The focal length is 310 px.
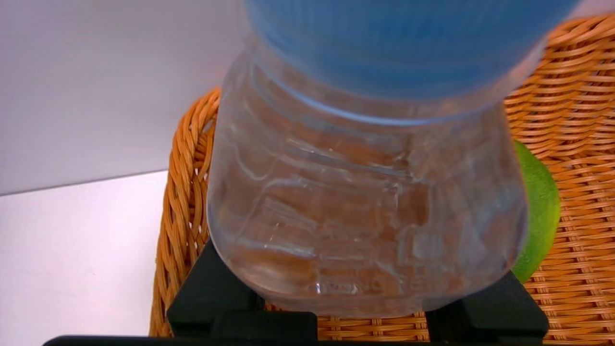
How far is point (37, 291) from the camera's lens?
24.3cm

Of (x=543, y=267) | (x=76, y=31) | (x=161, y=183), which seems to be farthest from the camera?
(x=161, y=183)

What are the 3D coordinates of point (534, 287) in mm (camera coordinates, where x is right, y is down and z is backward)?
(129, 64, -178)

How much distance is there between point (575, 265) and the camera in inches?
7.15

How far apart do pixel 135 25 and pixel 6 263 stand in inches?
9.63

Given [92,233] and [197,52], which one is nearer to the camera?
[197,52]

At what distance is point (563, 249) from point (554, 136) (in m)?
0.08

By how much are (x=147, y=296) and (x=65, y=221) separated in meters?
0.11

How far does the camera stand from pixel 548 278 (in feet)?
0.59

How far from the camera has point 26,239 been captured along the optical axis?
0.27 metres

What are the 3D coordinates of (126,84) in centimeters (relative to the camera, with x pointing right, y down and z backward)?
(-10.9, -5.5, -18.4)

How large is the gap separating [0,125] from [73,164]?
0.06 metres

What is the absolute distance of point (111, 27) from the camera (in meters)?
0.15

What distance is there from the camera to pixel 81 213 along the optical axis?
0.27 meters

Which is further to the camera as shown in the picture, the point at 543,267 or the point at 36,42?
the point at 543,267

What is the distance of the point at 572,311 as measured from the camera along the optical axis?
17.1 cm

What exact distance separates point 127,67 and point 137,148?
0.09m

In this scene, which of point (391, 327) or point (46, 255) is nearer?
point (391, 327)

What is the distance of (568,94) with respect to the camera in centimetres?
19.3

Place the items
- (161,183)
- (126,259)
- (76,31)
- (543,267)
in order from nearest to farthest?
1. (76,31)
2. (543,267)
3. (126,259)
4. (161,183)

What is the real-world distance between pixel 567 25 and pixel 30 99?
0.31 m

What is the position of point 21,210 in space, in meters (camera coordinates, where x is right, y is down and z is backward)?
(-0.259, 0.030, -0.278)

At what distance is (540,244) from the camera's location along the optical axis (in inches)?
5.81
